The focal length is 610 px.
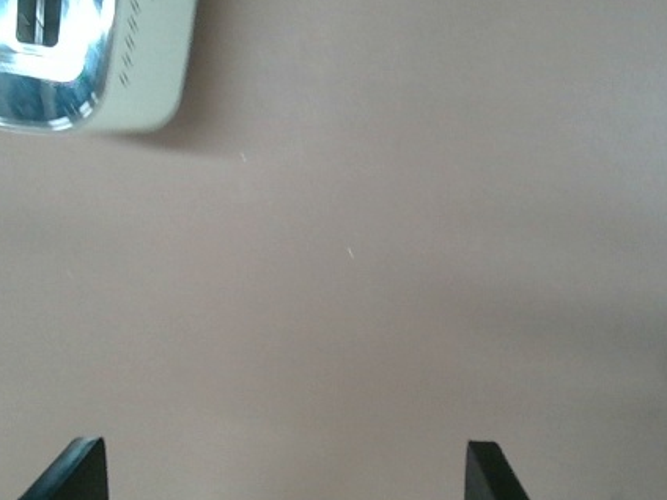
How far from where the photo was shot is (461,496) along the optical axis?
0.636 metres

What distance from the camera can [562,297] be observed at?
58.6 cm

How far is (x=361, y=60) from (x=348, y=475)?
16.62 inches

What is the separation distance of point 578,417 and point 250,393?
331mm

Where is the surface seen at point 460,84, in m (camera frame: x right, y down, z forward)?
(0.116, -0.152, 0.558)

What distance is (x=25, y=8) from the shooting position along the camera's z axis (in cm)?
42.4

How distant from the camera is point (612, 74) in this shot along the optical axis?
544mm

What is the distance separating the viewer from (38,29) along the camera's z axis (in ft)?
1.406

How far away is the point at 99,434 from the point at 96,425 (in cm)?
1.2

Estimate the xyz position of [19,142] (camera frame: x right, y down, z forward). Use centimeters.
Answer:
(-31.9, -11.0, 61.2)

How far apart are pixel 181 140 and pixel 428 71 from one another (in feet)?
0.803

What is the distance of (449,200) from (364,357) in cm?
17.9

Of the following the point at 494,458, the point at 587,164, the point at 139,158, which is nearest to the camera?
the point at 494,458

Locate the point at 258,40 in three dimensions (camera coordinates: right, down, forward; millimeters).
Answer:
(-70, -196, 568)

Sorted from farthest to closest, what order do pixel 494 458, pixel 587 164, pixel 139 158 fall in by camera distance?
pixel 139 158 → pixel 587 164 → pixel 494 458

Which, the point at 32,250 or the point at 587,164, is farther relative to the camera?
the point at 32,250

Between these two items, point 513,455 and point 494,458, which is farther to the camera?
point 513,455

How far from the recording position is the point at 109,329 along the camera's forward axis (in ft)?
2.100

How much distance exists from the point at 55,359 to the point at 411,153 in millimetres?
436

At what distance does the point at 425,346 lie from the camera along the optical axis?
609 mm

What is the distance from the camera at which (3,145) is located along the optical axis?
0.614 meters

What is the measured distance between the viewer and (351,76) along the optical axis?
56.6 cm
